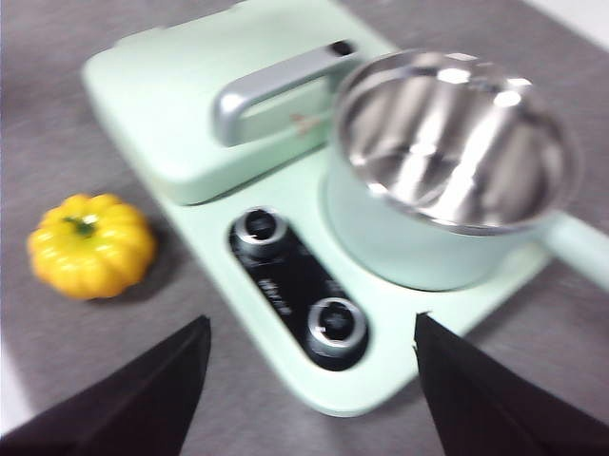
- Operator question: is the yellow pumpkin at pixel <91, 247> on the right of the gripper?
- No
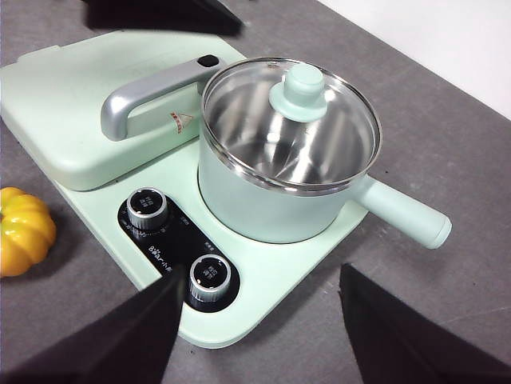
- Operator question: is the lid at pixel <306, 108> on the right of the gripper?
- Yes
